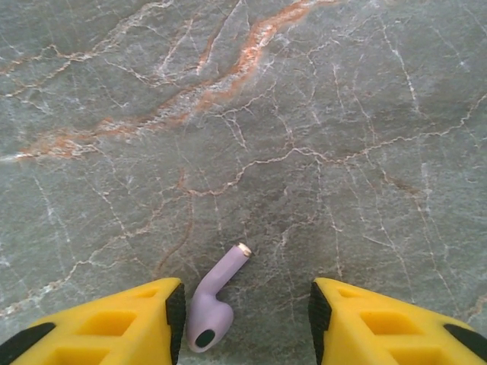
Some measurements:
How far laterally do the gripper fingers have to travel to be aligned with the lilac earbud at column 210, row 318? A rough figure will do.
1 centimetre to the left

